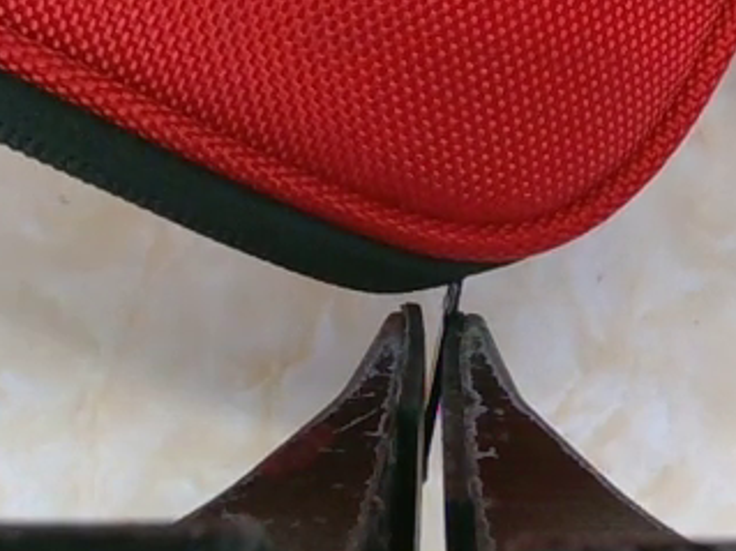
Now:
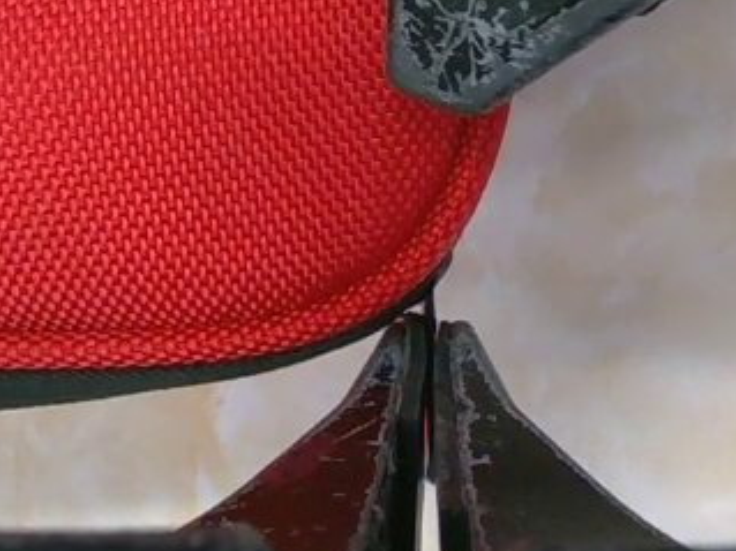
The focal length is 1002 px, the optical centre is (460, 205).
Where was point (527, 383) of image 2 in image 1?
[631, 307]
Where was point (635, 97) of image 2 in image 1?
out of view
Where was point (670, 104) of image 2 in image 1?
out of view
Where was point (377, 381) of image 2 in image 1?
on the gripper
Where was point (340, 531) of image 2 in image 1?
on the gripper
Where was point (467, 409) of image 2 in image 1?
on the gripper
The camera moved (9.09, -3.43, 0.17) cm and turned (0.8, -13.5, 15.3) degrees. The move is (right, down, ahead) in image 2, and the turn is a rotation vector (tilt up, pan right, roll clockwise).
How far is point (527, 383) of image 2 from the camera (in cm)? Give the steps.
In image 1: (631, 307)
Lens distortion: small
Without the rotation = (631, 307) rotated by (-0.8, 13.5, -15.3) degrees = (912, 244)
Shift in x = 912 − 527 = 385 px
Pixels from centre = 912 − 460 = 452 px
Depth = (focal length × move right − pixels from centre × move ahead) / shift = (1002 × 9.09 − 452 × 0.17) / 385 = (9108.18 − 76.84) / 385 = 9031.34 / 385 = 23.5 cm
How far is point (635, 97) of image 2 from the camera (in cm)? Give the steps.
In image 1: out of view, so can't triangulate
Depth by eye ≈ 22.6 cm
